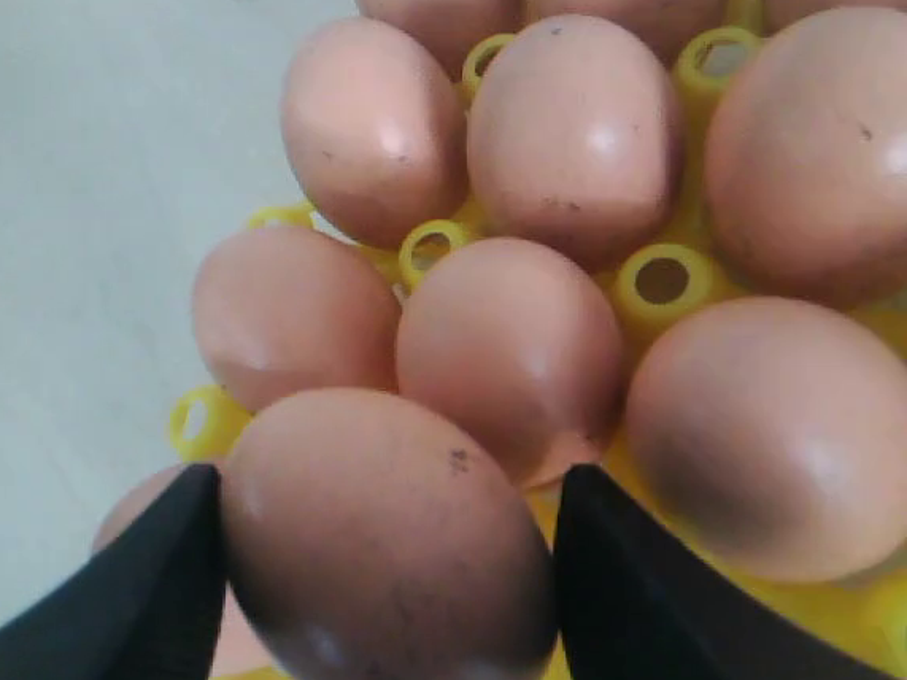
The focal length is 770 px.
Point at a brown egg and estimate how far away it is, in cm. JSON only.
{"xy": [391, 561], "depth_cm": 9.5}
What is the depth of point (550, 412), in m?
0.13
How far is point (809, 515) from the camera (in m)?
0.11
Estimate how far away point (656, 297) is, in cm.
14.6
